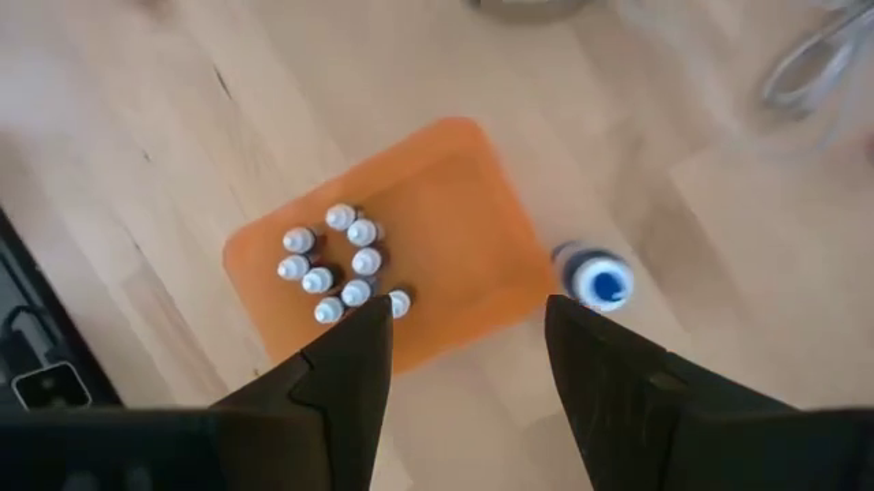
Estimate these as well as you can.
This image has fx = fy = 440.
Which vertical rule-of-thirds line is the blue-capped bottle @ column 601, row 278 nearer to: left or right?
Right
Which way should the camera pan to bring the blue-capped bottle @ column 601, row 278 to the centre of the view, right or left?
Right
